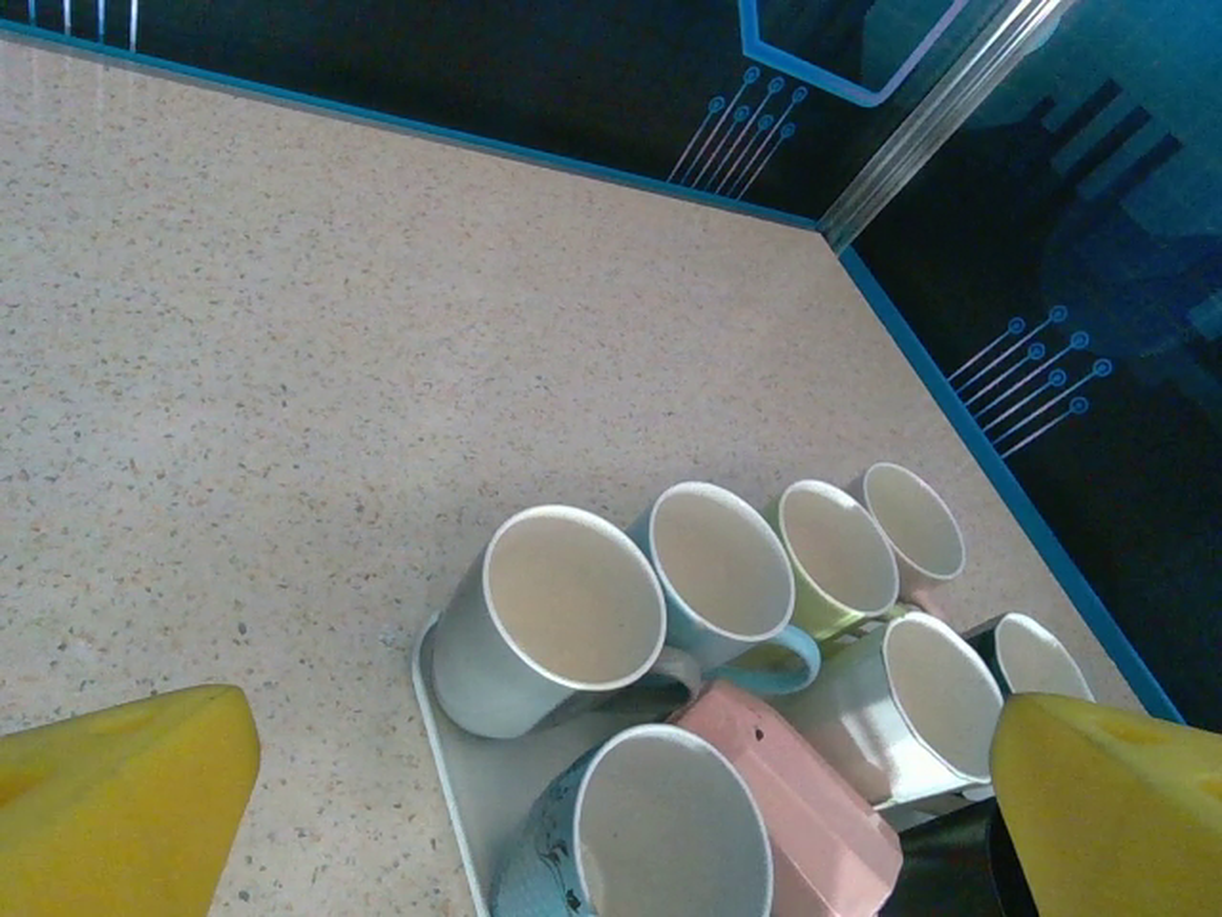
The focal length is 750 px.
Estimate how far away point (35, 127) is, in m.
0.426
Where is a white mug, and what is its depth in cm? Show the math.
Location: (554, 621)
Edge pixels: (433, 645), (659, 588)
Size in the image = sqrt((659 - 433)**2 + (645 - 588)**2) = 233 px
Actual size ~ 10.0 cm
Distance = focal length * actual size / size in the image = 750 * 10.0 / 233 = 32.2 cm
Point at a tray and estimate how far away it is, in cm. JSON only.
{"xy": [493, 778], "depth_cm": 33.7}
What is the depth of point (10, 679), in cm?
27.5
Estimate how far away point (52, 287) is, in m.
0.373
